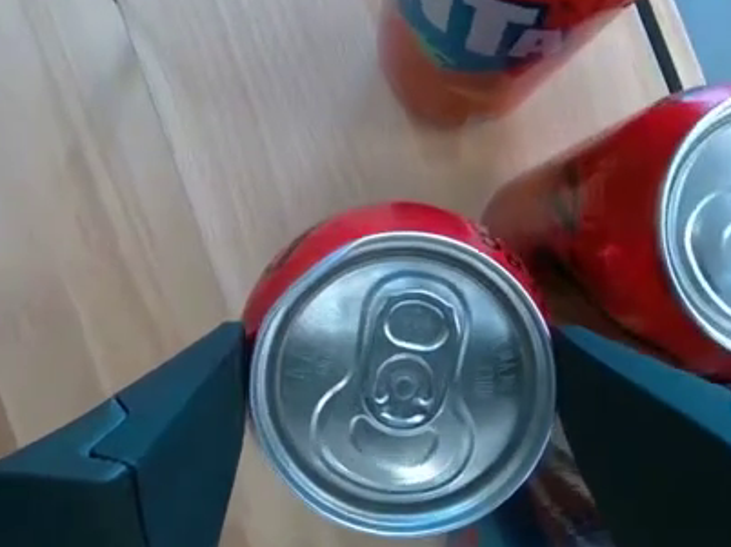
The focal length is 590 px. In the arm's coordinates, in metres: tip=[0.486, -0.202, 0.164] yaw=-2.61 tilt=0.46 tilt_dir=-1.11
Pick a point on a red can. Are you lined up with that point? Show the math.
Red can: pixel (400, 380)
Spot straight below the gripper: (416, 347)
Gap right in the image ≈ -0.004 m
Gap up in the image ≈ -0.005 m
Image right, in the arm's axes = (cos(yaw), sin(yaw)) = (cos(-2.61), sin(-2.61)) = (-0.862, -0.507)
Image up, in the arm's axes = (-sin(yaw), cos(yaw)) = (0.507, -0.862)
Move = gap right × image right + gap up × image up = -0.004 × (-0.862, -0.507) + (-0.005) × (0.507, -0.862) = (0.001, 0.006) m
New position = tip + move = (0.486, -0.202) + (0.001, 0.006) = (0.487, -0.196) m
Distance to move = √(0.001² + 0.006²) = 0.006 m
Lined up (within 0.02 m)? 0.006 < 0.02, so yes
